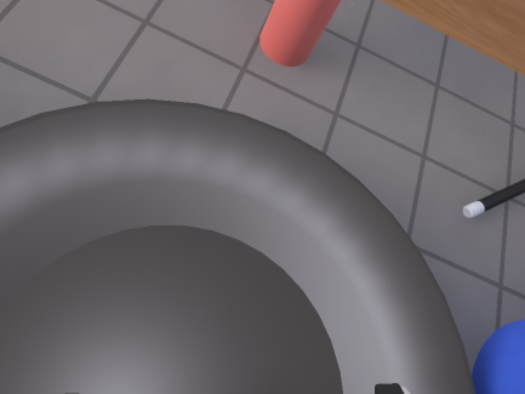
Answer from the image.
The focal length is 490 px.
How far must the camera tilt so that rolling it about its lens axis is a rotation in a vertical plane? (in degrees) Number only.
62
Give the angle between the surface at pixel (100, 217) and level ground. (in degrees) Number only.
17
